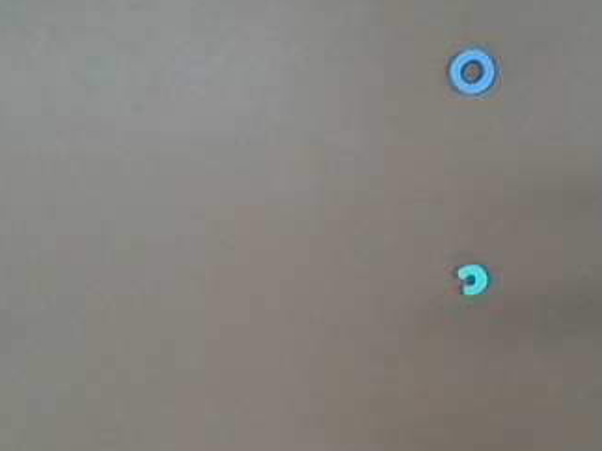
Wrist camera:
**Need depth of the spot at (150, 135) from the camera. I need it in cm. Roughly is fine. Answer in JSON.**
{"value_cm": 59}

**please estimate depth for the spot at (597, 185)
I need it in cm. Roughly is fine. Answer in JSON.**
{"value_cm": 56}

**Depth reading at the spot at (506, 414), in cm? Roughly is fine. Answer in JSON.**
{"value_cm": 59}

